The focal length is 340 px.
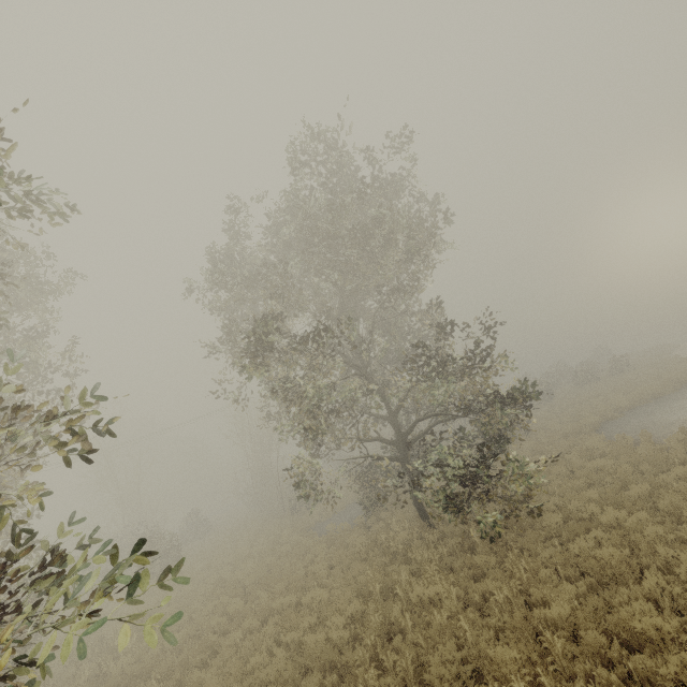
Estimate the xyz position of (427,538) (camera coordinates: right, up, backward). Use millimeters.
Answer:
(2796, -6465, -11398)

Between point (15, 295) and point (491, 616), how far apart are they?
61.1ft

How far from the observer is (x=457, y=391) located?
35.9 feet

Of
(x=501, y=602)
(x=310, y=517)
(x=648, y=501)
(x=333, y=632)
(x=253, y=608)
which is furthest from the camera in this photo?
(x=310, y=517)

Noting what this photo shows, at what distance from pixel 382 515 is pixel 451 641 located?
997 centimetres

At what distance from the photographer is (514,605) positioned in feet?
24.9

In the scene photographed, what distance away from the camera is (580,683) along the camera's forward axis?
5320 mm

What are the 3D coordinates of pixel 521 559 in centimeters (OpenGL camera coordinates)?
(442, -538, -854)

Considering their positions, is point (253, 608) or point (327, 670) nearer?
point (327, 670)

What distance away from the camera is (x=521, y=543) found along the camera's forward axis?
32.8 feet

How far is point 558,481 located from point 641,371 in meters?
24.6

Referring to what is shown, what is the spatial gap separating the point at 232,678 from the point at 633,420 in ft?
69.6

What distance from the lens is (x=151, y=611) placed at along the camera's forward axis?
53.1 feet

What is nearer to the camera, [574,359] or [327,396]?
[327,396]

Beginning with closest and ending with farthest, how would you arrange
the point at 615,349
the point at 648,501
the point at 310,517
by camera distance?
the point at 648,501 → the point at 310,517 → the point at 615,349

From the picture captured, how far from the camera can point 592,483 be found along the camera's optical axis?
1191 centimetres

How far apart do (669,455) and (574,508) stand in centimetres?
441

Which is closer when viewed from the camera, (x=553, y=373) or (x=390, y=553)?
(x=390, y=553)

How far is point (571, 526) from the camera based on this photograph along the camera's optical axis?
961 centimetres

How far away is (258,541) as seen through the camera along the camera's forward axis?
71.3 feet

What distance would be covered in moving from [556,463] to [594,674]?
11261 mm

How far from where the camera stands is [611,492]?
1017cm
